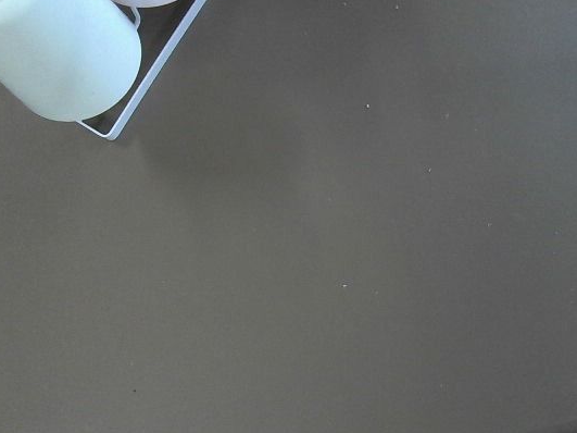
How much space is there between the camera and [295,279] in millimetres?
372

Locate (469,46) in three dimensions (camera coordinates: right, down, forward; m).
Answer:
(0.137, -0.129, 0.378)

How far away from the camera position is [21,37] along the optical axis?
0.226 m

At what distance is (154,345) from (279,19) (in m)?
0.257

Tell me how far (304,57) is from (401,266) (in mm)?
171

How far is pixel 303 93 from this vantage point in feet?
1.230

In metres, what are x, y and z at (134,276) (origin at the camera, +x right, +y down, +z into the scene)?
(-0.112, 0.044, 0.370)

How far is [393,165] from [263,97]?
0.359 feet

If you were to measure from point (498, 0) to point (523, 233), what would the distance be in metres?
0.178

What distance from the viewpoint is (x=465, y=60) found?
0.377 metres

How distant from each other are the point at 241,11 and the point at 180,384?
0.277 meters

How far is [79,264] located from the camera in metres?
0.369

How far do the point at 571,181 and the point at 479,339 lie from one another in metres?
0.139

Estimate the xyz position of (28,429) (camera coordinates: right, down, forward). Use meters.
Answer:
(-0.185, 0.152, 0.366)

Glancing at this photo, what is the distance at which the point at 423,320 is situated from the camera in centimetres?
37.3

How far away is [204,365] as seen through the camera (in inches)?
14.54

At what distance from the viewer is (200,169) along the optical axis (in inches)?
14.66

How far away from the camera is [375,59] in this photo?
0.376m
